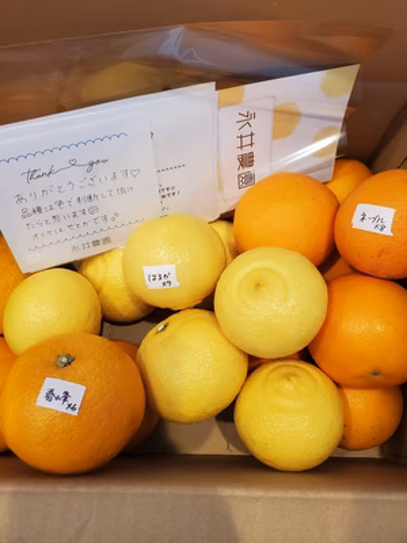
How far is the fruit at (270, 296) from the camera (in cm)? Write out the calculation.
Edge pixels: (213, 302), (328, 302)
True size ≈ 8.1 cm
Size in the image = 328 − 213 = 115 px
Focal length ≈ 410 px
Depth = focal length × true size ÷ size in the image = 410 × 8.1 ÷ 115 = 28.9 cm
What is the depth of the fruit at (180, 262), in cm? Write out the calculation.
Edge pixels: (122, 262), (226, 262)
True size ≈ 7.5 cm
Size in the image = 226 − 122 = 104 px
Depth = focal length × true size ÷ size in the image = 410 × 7.5 ÷ 104 = 29.6 cm
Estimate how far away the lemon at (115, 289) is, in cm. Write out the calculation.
Edge pixels: (98, 254), (132, 322)
True size ≈ 7.1 cm
Size in the image = √((132 − 98)² + (322 − 254)²) = 76 px
Depth = focal length × true size ÷ size in the image = 410 × 7.1 ÷ 76 = 38.3 cm
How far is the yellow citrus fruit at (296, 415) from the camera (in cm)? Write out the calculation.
Edge pixels: (289, 360), (289, 471)
True size ≈ 8.1 cm
Size in the image = 471 − 360 = 111 px
Depth = focal length × true size ÷ size in the image = 410 × 8.1 ÷ 111 = 29.9 cm
